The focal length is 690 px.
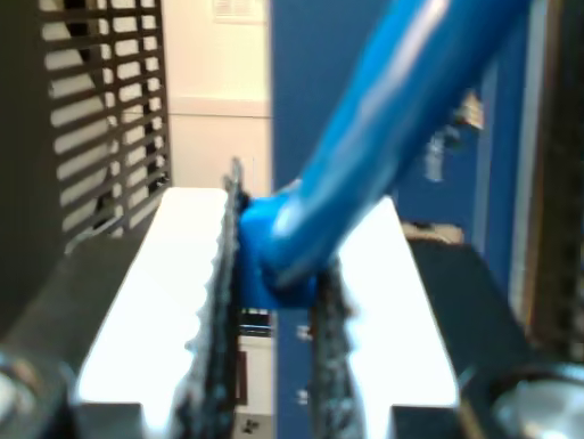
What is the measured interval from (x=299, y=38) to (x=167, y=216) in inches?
1.65

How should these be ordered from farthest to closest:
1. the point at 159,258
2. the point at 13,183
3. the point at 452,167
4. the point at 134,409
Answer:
the point at 13,183
the point at 452,167
the point at 159,258
the point at 134,409

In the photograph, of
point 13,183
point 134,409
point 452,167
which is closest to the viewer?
point 134,409

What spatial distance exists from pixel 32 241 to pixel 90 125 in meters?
0.09

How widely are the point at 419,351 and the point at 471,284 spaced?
0.02 meters

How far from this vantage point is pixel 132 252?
90 mm

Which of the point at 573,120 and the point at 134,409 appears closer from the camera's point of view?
the point at 134,409

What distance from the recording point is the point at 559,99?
108mm

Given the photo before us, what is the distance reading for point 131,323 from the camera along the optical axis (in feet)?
0.25

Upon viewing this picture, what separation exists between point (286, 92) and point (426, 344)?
0.06 m

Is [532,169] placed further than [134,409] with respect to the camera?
Yes

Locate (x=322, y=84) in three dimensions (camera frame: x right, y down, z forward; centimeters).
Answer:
(0.5, -2.4, 12.2)

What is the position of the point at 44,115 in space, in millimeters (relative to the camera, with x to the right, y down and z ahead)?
(-126, -53, 357)

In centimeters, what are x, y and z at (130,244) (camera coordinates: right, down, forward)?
(-2.1, 0.3, 9.2)

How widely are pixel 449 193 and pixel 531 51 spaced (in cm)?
2.8

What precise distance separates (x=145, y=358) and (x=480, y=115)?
0.08 meters

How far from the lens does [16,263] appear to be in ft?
1.13

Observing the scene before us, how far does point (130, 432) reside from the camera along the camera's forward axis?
62 millimetres

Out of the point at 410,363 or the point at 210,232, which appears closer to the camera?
the point at 410,363

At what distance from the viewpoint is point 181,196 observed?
0.11 metres

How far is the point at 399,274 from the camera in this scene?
0.09 metres

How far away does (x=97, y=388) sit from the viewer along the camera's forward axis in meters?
0.07

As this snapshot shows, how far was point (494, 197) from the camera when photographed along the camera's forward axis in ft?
0.41
